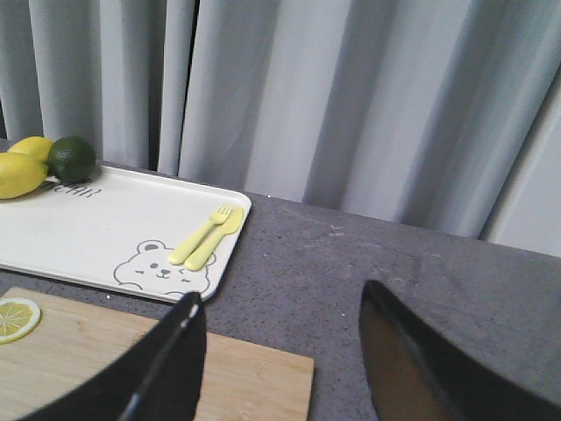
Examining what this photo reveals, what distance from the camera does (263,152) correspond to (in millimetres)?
745

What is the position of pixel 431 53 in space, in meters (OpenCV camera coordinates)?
(0.217, -0.206, 0.613)

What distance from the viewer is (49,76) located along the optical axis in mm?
712

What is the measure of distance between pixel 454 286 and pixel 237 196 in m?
0.344

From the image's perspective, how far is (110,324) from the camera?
16.92 inches

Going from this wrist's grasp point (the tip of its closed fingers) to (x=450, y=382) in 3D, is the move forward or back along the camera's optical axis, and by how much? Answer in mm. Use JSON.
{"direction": "back", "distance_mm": 48}

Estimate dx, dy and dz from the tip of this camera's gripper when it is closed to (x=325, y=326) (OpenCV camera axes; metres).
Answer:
(0.052, 0.112, 0.376)

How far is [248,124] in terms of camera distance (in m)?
0.733

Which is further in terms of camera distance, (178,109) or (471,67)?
(178,109)

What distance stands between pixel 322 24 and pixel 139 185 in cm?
37.1

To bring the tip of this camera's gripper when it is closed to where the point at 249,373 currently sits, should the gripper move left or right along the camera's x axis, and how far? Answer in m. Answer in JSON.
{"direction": "left", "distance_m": 0.029}

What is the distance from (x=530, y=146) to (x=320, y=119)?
1.020ft

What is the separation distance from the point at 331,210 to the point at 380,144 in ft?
0.442

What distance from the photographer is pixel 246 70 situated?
690 millimetres

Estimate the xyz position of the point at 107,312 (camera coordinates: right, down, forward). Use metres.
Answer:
(-0.173, 0.114, 0.441)

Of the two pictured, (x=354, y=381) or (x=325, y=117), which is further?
(x=325, y=117)

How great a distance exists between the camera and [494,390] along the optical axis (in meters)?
0.066

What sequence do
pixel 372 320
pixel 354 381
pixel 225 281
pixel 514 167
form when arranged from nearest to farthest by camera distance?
pixel 372 320, pixel 354 381, pixel 225 281, pixel 514 167

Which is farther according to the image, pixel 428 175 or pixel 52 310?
pixel 428 175

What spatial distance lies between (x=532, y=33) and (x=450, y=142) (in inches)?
7.09

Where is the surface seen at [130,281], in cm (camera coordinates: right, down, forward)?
(-17.1, 9.3, 50.3)

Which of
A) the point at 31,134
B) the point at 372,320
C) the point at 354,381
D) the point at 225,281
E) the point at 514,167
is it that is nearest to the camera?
the point at 372,320

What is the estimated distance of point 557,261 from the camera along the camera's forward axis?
0.686m

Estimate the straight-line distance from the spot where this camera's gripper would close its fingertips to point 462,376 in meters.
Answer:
0.054

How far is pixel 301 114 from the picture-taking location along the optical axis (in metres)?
0.690

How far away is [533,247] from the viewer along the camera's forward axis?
701 millimetres
